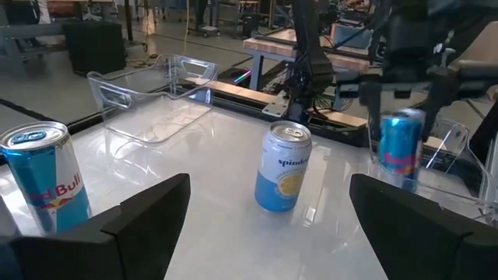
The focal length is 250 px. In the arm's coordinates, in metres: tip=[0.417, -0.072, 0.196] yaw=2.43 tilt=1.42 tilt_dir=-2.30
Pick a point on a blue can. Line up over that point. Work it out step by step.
Blue can: pixel (35, 143)
Going straight down, the gripper lands: below the picture
Offset right in the picture ~ -0.207 m
Offset up in the picture ~ 0.117 m
Picture right, in the arm's axes = (cos(yaw), sin(yaw)) = (cos(2.43), sin(2.43)) = (-0.757, 0.653)
Picture up, in the arm's axes = (-sin(yaw), cos(yaw)) = (-0.653, -0.757)
Move = offset right * picture right + offset up * picture up = -0.207 * (-0.757, 0.653) + 0.117 * (-0.653, -0.757) = (0.080, -0.224) m
Goal = tip + move = (0.417, -0.072) + (0.080, -0.224) = (0.497, -0.296) m
Length of the move = sqrt(0.080**2 + (-0.224)**2) = 0.238 m
Lined up to begin with (within 0.02 m)? 0.238 >= 0.02, so no
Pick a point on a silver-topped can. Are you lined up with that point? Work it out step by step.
Silver-topped can: pixel (285, 152)
Going straight down, the gripper lands: below the picture
Offset right in the picture ~ 0.043 m
Offset up in the picture ~ 0.180 m
Picture right, in the arm's axes = (cos(yaw), sin(yaw)) = (cos(2.43), sin(2.43)) = (-0.757, 0.653)
Picture up, in the arm's axes = (-sin(yaw), cos(yaw)) = (-0.653, -0.757)
Move = offset right * picture right + offset up * picture up = 0.043 * (-0.757, 0.653) + 0.180 * (-0.653, -0.757) = (-0.150, -0.108) m
Goal = tip + move = (0.417, -0.072) + (-0.150, -0.108) = (0.267, -0.180) m
Length of the move = sqrt((-0.150)**2 + (-0.108)**2) = 0.185 m
Lined up (within 0.02 m)? 0.185 >= 0.02, so no
